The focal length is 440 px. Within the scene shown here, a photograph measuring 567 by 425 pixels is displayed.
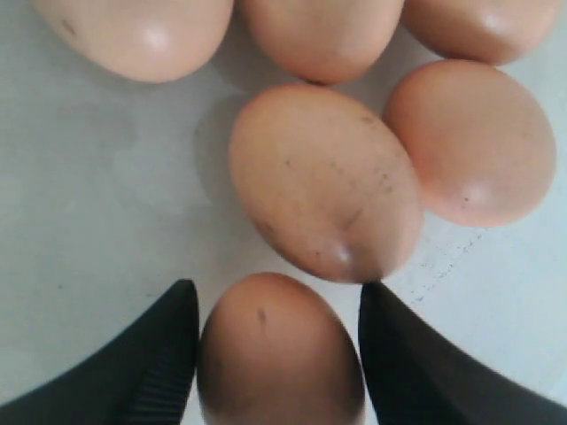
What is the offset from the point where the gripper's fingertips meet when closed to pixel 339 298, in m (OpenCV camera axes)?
(0.021, 0.005, 0.033)

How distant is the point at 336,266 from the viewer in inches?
4.07

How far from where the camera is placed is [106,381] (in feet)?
0.234

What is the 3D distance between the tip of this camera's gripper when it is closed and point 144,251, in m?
0.042

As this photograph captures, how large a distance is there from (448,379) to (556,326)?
6.39 inches

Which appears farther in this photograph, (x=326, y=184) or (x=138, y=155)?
(x=138, y=155)

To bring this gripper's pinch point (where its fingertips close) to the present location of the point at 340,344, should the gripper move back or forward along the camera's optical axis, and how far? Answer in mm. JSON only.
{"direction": "back", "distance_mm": 21}

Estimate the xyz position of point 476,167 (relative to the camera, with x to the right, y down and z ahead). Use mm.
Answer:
(50, -7, 112)

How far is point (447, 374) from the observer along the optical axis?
0.076 meters

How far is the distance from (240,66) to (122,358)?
0.279 ft

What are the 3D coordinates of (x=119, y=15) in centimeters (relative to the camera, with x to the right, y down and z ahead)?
(-3.0, -3.3, 8.2)

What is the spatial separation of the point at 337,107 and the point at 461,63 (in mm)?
42

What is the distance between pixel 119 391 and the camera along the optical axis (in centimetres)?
6.8

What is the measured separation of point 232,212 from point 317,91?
0.048 metres

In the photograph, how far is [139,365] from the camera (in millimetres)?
76

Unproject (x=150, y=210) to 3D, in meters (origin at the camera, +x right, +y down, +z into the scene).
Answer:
(-0.038, 0.004, 0.125)

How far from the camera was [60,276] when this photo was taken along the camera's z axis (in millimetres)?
118

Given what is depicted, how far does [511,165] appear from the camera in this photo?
0.373 feet

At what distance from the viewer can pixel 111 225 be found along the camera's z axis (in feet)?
0.398

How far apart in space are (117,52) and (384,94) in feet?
0.304

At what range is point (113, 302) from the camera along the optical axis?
0.408 feet

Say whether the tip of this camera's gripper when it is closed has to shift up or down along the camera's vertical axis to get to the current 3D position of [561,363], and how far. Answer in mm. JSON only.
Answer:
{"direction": "down", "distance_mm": 47}

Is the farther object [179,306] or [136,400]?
[179,306]

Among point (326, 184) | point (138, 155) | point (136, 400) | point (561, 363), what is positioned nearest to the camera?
point (136, 400)

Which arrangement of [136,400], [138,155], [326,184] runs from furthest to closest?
[138,155]
[326,184]
[136,400]

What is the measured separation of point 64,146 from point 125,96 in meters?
0.020

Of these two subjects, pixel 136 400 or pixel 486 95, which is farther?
pixel 486 95
